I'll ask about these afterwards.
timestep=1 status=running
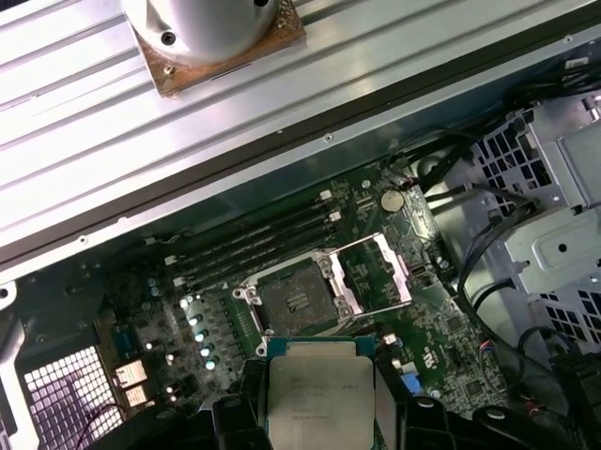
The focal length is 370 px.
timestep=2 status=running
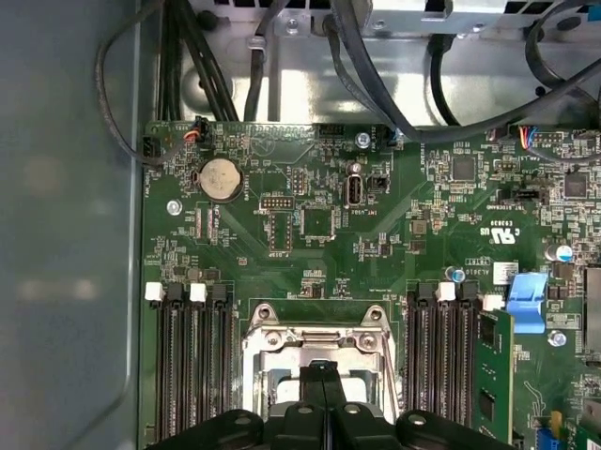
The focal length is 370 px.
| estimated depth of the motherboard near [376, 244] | 188 millimetres |
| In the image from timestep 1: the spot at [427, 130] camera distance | 309 millimetres |
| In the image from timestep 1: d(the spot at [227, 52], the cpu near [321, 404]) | 321 millimetres |
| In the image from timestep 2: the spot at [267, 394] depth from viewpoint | 182 millimetres |
